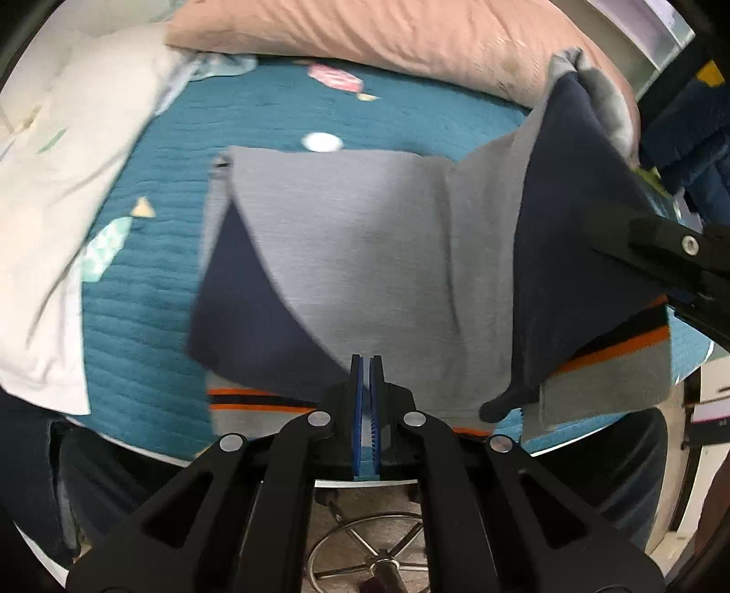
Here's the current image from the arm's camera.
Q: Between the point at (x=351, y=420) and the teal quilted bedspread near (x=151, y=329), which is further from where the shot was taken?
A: The teal quilted bedspread near (x=151, y=329)
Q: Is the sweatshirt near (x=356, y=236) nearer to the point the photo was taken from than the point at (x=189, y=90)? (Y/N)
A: Y
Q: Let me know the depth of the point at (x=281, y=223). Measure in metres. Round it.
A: Around 0.23 m
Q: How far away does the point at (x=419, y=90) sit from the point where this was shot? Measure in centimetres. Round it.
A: Around 36 cm
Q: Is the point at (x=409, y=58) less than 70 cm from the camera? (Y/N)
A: Y
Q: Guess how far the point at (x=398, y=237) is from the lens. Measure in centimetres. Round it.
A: Around 24 cm
